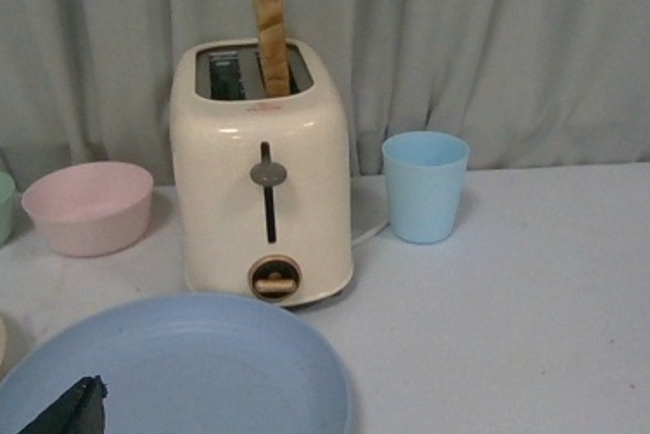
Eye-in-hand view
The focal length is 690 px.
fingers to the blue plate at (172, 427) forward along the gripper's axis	23 cm
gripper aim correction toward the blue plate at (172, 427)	left 9 cm / down 26 cm
